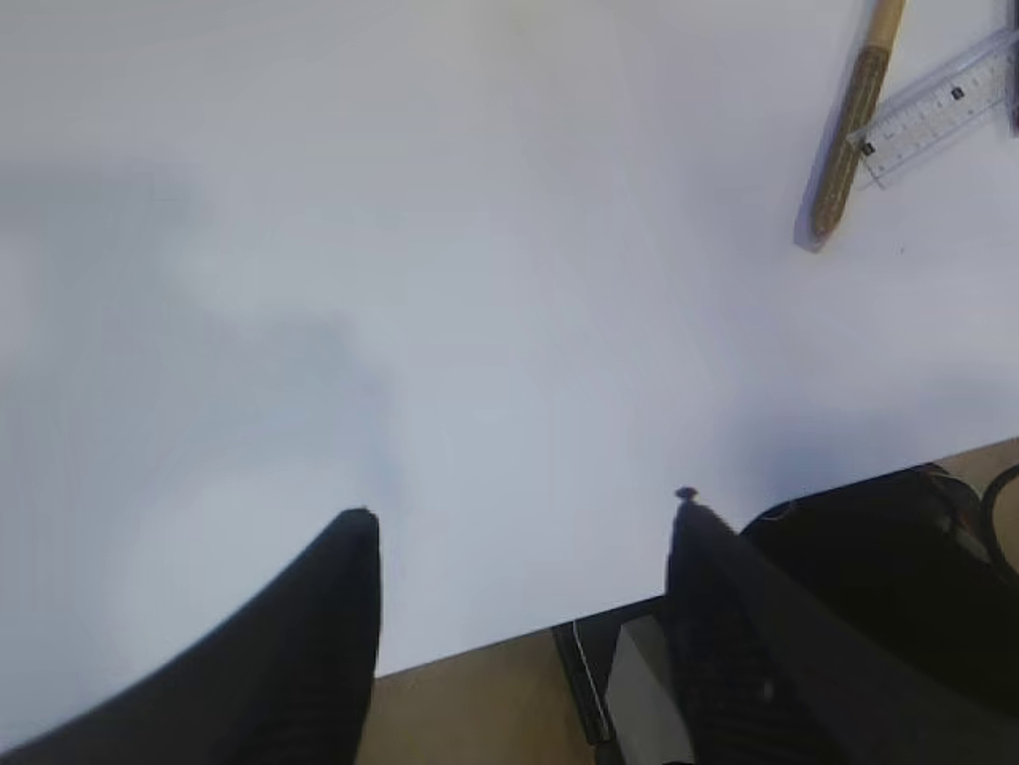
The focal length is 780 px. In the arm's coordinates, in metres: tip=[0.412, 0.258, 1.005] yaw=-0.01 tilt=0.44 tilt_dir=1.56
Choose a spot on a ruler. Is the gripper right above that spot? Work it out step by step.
Ruler: at (952, 99)
Where the gripper would land: (517, 465)
Gap right in the picture ≈ 0.206 m
Gap up in the picture ≈ 0.174 m
Picture right, in the arm's axes = (cos(yaw), sin(yaw)) = (cos(-0.01), sin(-0.01)) = (1.000, -0.010)
Picture up, in the arm's axes = (-sin(yaw), cos(yaw)) = (0.010, 1.000)
Move = gap right · picture right + gap up · picture up = 0.206 · (1.000, -0.010) + 0.174 · (0.010, 1.000) = (0.208, 0.172) m
New position = tip + move = (0.412, 0.258) + (0.208, 0.172) = (0.620, 0.430) m
Distance to move = √(0.208² + 0.172²) = 0.270 m
Lined up (within 0.02 m)? 0.270 ≥ 0.02, so no
